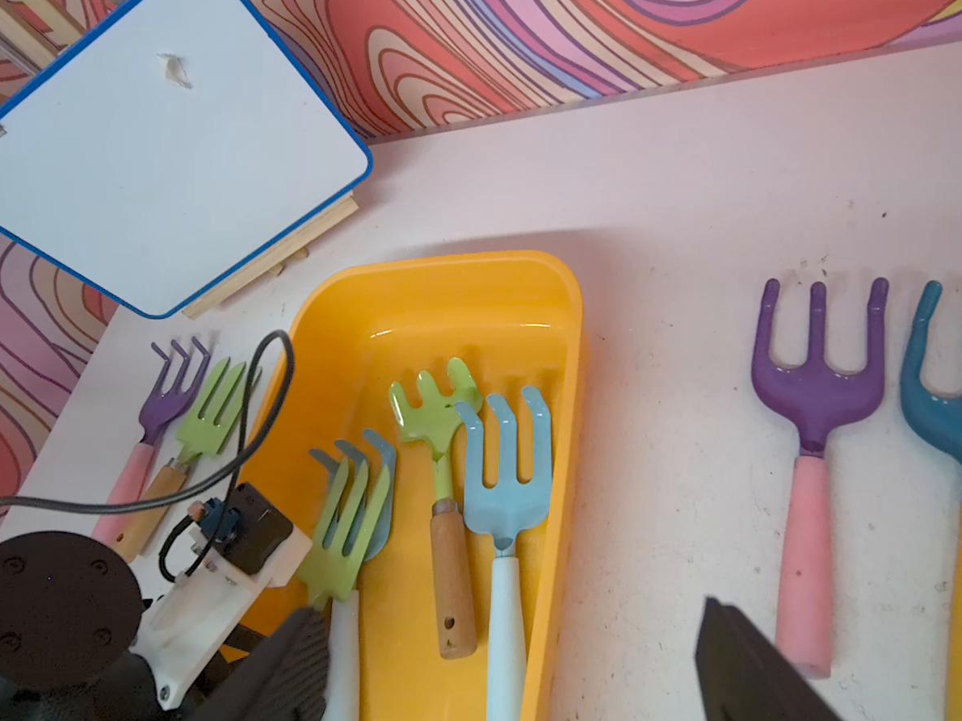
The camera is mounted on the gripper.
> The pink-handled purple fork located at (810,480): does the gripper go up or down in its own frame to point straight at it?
Down
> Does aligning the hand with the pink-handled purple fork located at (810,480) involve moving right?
Yes
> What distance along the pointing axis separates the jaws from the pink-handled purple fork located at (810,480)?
Around 17.6 cm
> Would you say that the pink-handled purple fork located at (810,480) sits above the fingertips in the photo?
Yes
